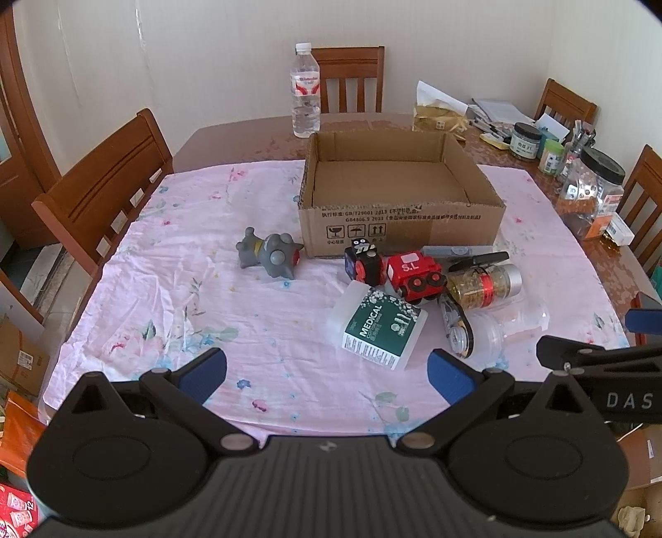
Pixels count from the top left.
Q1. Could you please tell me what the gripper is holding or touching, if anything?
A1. Nothing at all.

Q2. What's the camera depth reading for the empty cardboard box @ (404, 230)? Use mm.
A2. 346

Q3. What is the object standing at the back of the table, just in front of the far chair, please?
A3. It is a clear plastic water bottle with a white cap.

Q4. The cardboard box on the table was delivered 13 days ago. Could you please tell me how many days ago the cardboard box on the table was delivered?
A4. It was delivered 13 days ago.

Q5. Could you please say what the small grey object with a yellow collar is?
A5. It is a grey toy animal figure.

